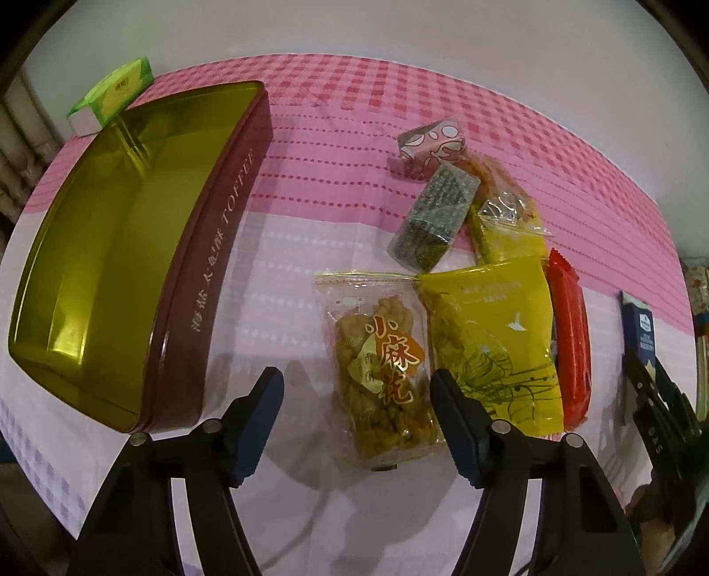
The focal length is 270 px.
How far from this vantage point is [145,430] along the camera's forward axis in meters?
0.07

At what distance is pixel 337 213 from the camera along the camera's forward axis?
6.47 inches

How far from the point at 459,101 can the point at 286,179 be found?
231 mm

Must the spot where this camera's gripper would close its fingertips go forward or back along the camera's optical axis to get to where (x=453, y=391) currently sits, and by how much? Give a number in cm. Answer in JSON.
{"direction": "back", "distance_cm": 4.0}

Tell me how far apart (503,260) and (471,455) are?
0.11 m

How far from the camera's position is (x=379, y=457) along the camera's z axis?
10.9cm

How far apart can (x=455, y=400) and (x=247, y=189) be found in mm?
167

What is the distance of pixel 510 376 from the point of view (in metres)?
0.11

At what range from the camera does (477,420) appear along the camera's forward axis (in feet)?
0.25

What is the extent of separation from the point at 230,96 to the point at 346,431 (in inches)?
9.60

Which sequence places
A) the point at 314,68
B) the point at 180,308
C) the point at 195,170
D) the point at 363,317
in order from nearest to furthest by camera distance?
the point at 180,308 < the point at 363,317 < the point at 195,170 < the point at 314,68

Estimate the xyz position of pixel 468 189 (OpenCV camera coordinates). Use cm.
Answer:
(6.5, -6.4, 13.9)

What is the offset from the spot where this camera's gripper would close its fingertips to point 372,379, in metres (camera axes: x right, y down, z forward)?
(0.008, -0.001, -0.018)

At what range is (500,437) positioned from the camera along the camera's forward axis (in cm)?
6.6

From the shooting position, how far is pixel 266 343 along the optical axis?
135 mm

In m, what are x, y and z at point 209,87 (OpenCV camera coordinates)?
(-0.115, -0.168, 0.143)

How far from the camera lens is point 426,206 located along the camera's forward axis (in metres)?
0.13

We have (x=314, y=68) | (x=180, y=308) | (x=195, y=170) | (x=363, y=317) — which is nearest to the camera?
(x=180, y=308)

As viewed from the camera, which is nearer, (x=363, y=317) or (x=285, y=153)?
(x=363, y=317)

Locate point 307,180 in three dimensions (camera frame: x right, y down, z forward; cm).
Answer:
(-3.3, -8.2, 17.3)

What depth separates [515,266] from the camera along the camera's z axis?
4.98 inches

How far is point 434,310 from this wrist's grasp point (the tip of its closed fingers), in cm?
5.1

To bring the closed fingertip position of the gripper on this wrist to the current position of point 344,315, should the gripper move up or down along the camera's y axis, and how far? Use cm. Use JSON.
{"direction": "up", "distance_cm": 2.7}

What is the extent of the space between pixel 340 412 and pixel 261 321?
2.44 inches

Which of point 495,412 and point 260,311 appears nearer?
point 495,412

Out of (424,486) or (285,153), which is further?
(285,153)

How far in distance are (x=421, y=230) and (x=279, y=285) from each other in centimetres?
8.0
